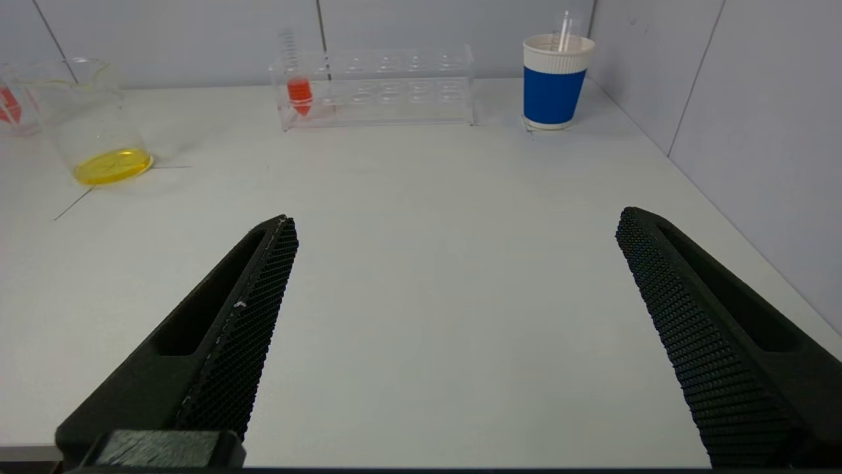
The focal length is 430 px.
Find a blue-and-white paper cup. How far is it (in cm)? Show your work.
Pixel: (554, 68)
Edge pixels: (559, 51), (559, 128)
Span in pixels = 128 − 51 = 77 px
Real span ≈ 8.6 cm
Depth = focal length × real span ÷ span in pixels = 430 × 8.6 ÷ 77 = 48.0 cm
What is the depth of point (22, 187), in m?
0.432
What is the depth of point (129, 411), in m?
0.066
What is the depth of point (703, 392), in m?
0.085
